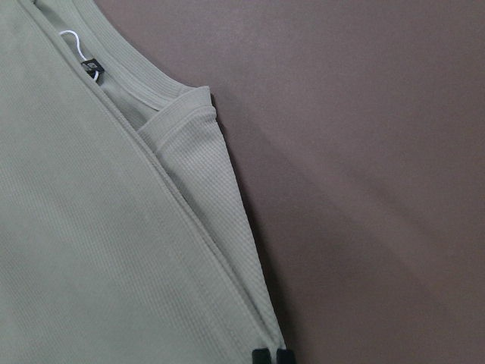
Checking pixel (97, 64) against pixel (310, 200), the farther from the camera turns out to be pixel (97, 64).
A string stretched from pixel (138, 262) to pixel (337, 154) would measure 138 millimeters.
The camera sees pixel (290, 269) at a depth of 210 millimeters.
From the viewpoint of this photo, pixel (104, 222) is 230 millimeters away.
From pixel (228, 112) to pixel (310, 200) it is 80 millimeters.
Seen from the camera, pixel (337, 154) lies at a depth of 213 millimeters.
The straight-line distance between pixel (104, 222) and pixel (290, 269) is 123 millimeters.
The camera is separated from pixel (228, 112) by 235 millimeters.
